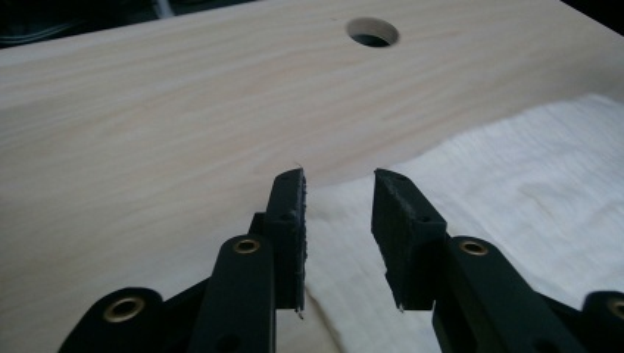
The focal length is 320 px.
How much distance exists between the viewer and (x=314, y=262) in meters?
0.168

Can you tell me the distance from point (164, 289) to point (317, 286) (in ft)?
0.245

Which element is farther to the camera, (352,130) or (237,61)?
(237,61)

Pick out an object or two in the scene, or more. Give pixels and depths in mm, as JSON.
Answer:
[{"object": "cloth", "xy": [517, 183], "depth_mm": 210}]

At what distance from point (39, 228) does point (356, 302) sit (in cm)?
16.9

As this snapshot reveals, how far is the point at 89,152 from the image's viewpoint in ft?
0.636

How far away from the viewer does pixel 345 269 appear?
16.7 cm

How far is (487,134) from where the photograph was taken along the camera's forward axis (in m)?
0.233

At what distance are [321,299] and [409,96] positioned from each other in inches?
6.67

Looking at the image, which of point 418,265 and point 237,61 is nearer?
point 418,265

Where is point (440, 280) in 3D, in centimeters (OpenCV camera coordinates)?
(3.1, 2.5, 7.6)

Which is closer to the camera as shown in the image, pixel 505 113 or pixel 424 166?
pixel 424 166

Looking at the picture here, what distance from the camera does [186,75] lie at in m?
0.238

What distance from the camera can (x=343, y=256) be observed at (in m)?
0.171

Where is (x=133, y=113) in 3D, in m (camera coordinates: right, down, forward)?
(-0.120, -0.042, 0.213)

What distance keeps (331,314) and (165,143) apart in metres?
0.143

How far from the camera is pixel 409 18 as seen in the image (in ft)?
1.032

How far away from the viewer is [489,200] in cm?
20.0
